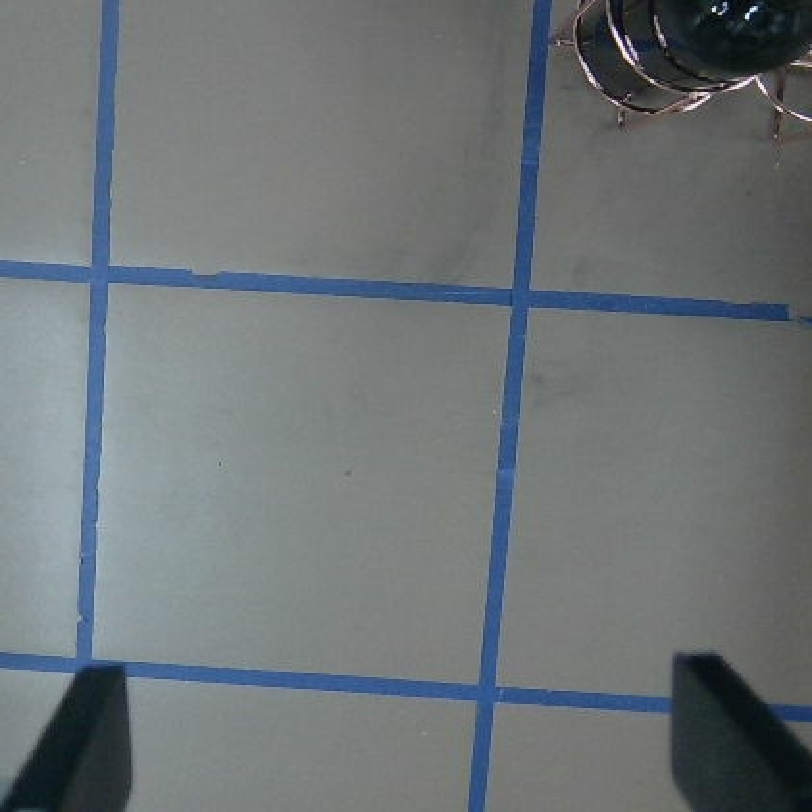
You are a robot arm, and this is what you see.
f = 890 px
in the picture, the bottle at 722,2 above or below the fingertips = above
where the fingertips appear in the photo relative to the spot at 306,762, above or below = above
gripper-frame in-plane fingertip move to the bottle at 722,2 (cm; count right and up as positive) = [13, 17]
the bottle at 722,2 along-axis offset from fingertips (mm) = 186
